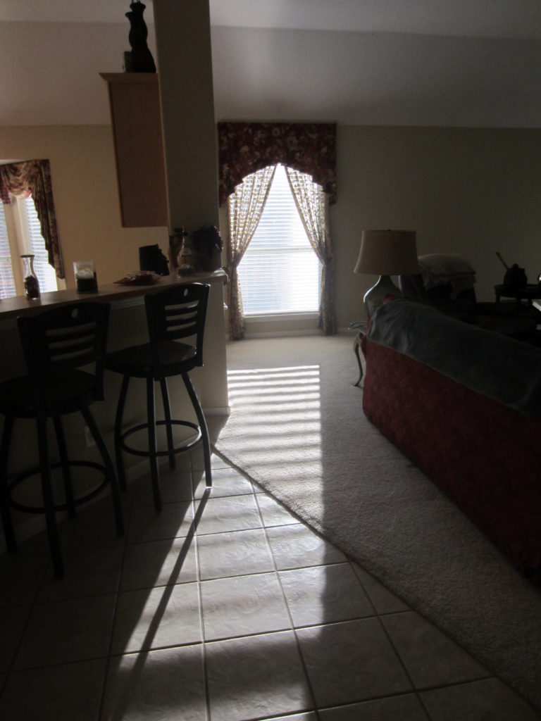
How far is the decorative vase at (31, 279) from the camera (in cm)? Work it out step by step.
Opposite edges: (27, 254), (33, 299)
Real size ≈ 19.7 cm
Apparent size = √((33 − 27)² + (299 − 254)²) = 45 px
Focal length ≈ 470 px
Distance from the camera = focal length × real size / apparent size = 470 × 19.7 / 45 = 205.8 cm
